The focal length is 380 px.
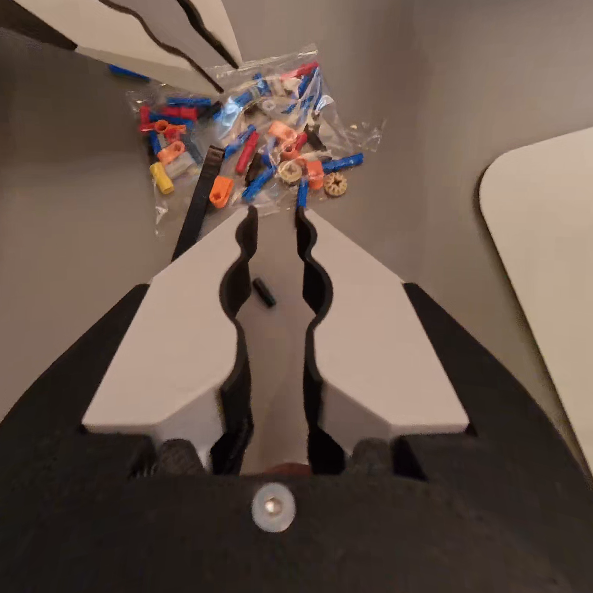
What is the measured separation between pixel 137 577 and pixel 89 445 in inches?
0.88

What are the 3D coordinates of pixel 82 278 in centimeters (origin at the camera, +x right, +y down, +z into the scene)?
(-11.1, -1.1, 19.0)

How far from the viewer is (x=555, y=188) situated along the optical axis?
200mm

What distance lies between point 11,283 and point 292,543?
204mm

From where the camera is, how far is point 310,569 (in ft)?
0.16

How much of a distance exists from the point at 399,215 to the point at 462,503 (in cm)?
16.4

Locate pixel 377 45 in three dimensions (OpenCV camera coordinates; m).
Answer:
(0.048, -0.150, 0.205)

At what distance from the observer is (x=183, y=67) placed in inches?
5.93

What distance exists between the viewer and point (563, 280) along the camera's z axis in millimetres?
197

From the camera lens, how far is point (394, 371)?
0.251 feet

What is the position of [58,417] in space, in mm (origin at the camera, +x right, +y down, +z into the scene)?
(-40, 19, 65)

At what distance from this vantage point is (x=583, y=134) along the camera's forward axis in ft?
0.67

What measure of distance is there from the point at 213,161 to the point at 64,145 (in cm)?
8.8

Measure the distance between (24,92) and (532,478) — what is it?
0.27 metres

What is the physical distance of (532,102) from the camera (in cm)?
20.6

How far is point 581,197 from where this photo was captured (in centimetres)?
20.0

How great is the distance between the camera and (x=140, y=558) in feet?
0.16

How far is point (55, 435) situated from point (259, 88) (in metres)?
0.19
